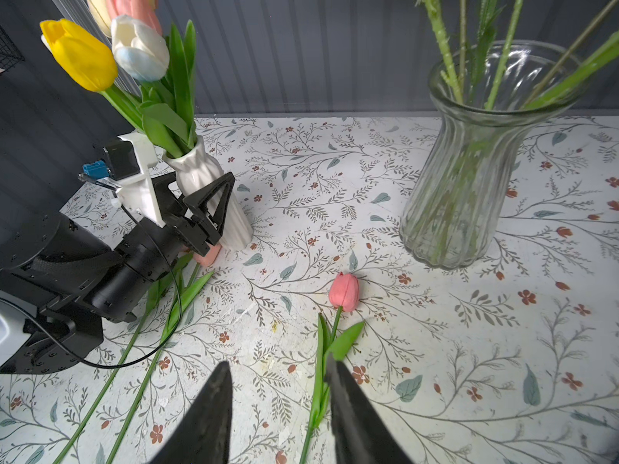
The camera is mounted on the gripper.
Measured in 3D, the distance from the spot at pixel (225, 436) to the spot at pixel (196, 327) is 0.32 m.
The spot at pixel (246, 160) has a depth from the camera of 0.55 m.
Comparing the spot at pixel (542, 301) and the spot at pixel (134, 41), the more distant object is the spot at pixel (542, 301).
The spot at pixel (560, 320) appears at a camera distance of 0.31 m.
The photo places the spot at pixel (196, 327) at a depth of 0.36 m.
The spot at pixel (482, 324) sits 0.31 m from the camera.
